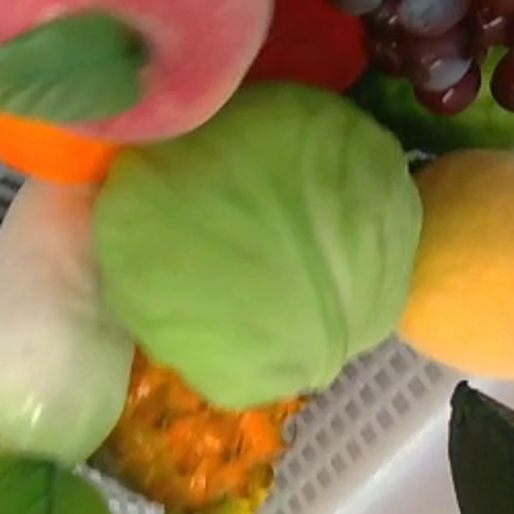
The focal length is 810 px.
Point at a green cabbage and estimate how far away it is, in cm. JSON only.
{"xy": [258, 235], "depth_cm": 21.1}
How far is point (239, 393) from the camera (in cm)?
23.8
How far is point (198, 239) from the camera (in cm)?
21.3
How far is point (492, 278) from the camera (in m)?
0.26
